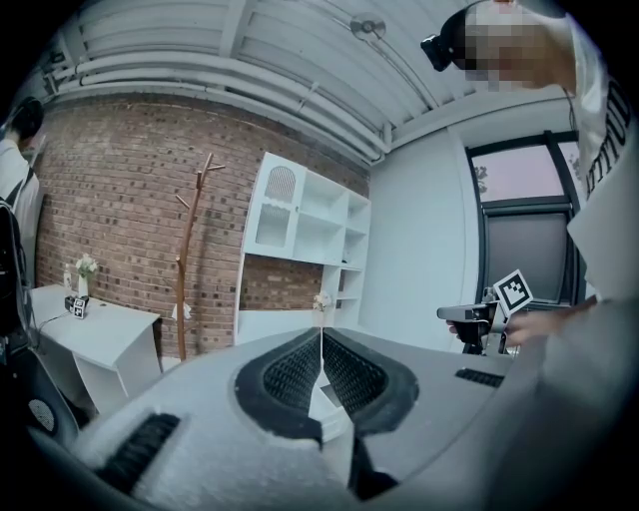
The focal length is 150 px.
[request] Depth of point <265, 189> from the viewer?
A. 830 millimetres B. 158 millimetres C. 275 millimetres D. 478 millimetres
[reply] A
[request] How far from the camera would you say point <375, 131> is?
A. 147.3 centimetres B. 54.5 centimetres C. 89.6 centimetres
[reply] A
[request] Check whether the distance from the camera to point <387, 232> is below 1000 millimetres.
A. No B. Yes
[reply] A
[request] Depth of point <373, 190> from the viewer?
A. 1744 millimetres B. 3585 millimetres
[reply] A
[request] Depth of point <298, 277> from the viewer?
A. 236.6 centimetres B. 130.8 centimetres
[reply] B
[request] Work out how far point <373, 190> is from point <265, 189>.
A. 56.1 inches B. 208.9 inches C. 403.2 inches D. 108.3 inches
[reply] A
